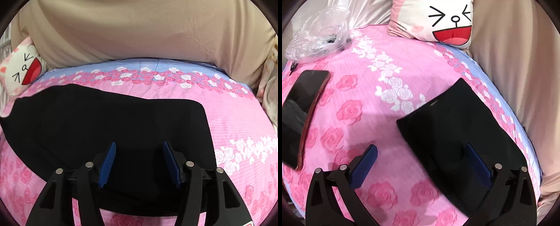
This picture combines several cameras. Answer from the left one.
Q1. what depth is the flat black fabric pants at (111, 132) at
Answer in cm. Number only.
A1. 14.4

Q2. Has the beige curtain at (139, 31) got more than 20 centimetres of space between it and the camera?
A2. yep

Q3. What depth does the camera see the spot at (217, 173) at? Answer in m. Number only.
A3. 0.056

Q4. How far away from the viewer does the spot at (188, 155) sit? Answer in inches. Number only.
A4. 4.4

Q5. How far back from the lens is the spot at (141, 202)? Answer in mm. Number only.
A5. 86

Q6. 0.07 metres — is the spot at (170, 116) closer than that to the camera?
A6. nope

